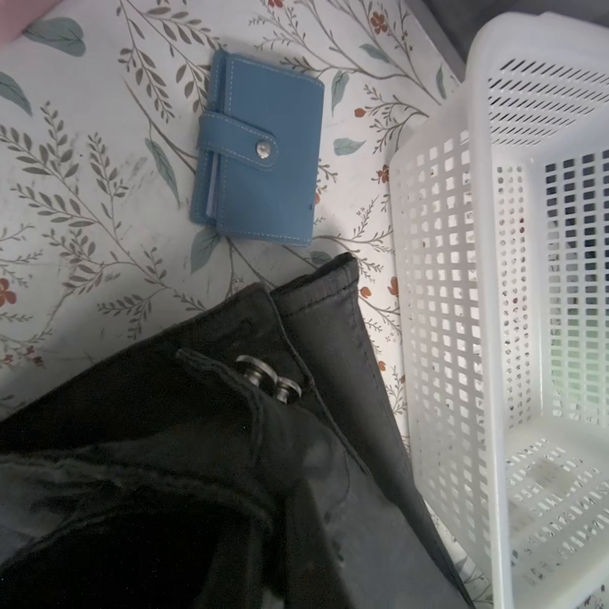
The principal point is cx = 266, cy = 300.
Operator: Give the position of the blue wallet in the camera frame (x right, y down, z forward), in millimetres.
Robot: (-9, -61, 215)
